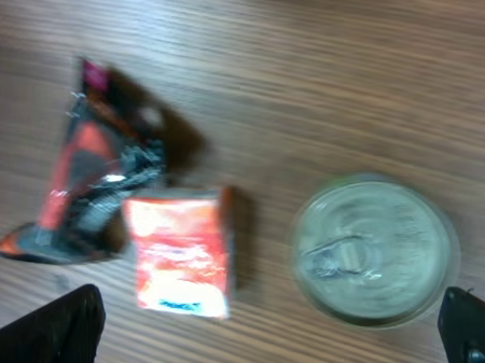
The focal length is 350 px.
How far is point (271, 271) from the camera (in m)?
0.22
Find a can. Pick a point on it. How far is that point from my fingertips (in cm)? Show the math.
Where the fingertips would meet: pixel (270, 302), depth ≈ 9.5 cm
Can: pixel (374, 235), depth ≈ 19.9 cm
Forward = object depth − fingertip depth = 19.9 − 9.5 = 10.4 cm
Right of the fingertips ≈ 5.9 cm
Down from the fingertips ≈ 0.0 cm
Distance = √(forward² + right² + down²) = √(10.4² + 5.9² + 0.0²) = 12.0 cm
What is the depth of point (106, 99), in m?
0.20
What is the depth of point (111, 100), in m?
0.20
